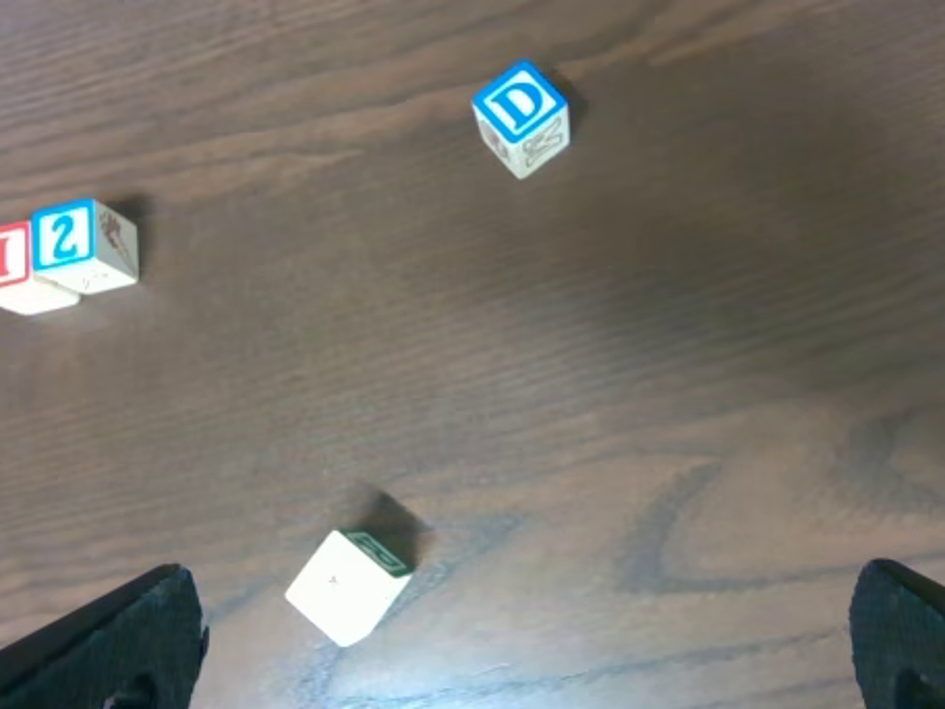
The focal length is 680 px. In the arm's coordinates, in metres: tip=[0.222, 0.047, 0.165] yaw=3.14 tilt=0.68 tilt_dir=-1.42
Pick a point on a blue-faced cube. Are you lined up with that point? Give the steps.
Blue-faced cube: pixel (88, 241)
Going straight down, the gripper lands at: (573, 567)
Gap right in the image ≈ -0.203 m
Gap up in the image ≈ 0.132 m
Image right, in the arm's axes = (cos(yaw), sin(yaw)) = (cos(3.14), sin(3.14)) = (-1.000, 0.002)
Image up, in the arm's axes = (-sin(yaw), cos(yaw)) = (-0.002, -1.000)
Move = gap right * image right + gap up * image up = -0.203 * (-1.000, 0.002) + 0.132 * (-0.002, -1.000) = (0.203, -0.132) m
New position = tip + move = (0.222, 0.047) + (0.203, -0.132) = (0.425, -0.085) m
Length of the move = sqrt(0.203^2 + (-0.132)^2) = 0.242 m
Lined up (within 0.02 m)? 0.242 >= 0.02, so no
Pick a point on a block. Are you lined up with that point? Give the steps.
Block: pixel (519, 106)
Going straight down, the gripper lands at: (573, 567)
Gap right in the image ≈ -0.018 m
Gap up in the image ≈ 0.183 m
Image right, in the arm's axes = (cos(yaw), sin(yaw)) = (cos(3.14), sin(3.14)) = (-1.000, 0.002)
Image up, in the arm's axes = (-sin(yaw), cos(yaw)) = (-0.002, -1.000)
Move = gap right * image right + gap up * image up = -0.018 * (-1.000, 0.002) + 0.183 * (-0.002, -1.000) = (0.018, -0.183) m
New position = tip + move = (0.222, 0.047) + (0.018, -0.183) = (0.240, -0.136) m
Length of the move = sqrt(0.018^2 + (-0.183)^2) = 0.184 m
Lined up (within 0.02 m)? 0.184 >= 0.02, so no
